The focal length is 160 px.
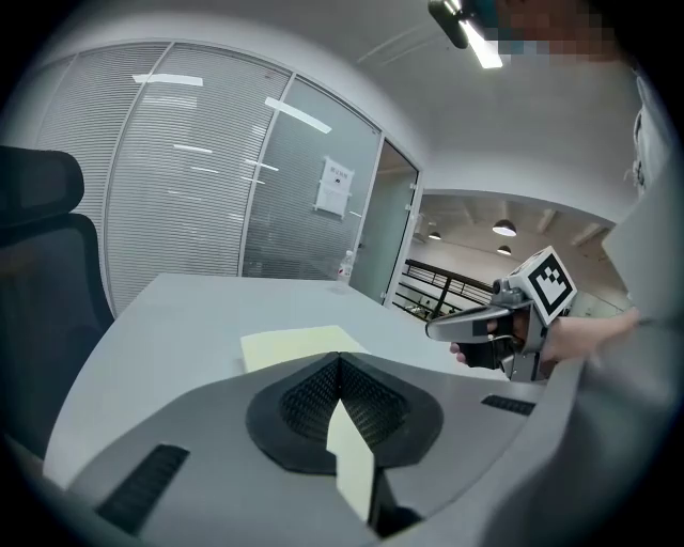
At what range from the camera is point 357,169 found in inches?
56.86

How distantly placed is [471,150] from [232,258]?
319.9 centimetres

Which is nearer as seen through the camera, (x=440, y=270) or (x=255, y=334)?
(x=255, y=334)

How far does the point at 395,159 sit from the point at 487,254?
340.1cm

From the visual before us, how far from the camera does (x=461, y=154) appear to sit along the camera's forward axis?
170.6 cm

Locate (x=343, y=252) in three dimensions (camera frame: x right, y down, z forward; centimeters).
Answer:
(2.9, -22.7, 166.6)

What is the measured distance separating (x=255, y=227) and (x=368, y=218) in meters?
1.30

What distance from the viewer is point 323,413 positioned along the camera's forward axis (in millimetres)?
79

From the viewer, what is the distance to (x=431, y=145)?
200.5 centimetres

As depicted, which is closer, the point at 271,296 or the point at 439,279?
the point at 271,296

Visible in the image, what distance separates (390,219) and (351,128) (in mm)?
1216

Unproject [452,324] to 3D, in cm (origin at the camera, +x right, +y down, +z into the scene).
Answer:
(13.1, 5.9, 16.3)

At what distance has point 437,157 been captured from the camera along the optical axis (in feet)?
6.50

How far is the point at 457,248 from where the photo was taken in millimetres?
3762

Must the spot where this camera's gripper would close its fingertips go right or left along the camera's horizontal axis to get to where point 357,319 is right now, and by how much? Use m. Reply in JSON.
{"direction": "right", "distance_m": 0.055}

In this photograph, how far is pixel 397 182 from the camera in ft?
6.41

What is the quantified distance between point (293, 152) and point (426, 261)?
14.134 feet

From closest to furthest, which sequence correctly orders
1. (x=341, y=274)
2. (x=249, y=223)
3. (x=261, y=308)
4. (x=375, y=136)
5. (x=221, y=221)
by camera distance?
1. (x=261, y=308)
2. (x=341, y=274)
3. (x=221, y=221)
4. (x=249, y=223)
5. (x=375, y=136)

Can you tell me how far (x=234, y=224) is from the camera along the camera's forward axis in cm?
100.9

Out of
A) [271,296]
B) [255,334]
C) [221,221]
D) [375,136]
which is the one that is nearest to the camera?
[255,334]

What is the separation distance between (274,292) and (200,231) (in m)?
0.80

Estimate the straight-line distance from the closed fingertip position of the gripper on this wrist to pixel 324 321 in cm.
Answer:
43.8

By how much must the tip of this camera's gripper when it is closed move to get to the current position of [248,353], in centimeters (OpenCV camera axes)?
(-16.6, 8.2, 12.9)

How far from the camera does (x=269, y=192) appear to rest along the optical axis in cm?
109.3

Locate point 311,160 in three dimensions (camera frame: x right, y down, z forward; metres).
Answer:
(-0.245, -0.956, 1.180)

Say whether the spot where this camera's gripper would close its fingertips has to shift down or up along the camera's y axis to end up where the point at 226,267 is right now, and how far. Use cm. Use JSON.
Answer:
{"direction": "up", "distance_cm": 10.4}

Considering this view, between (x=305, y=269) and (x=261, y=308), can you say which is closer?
(x=261, y=308)
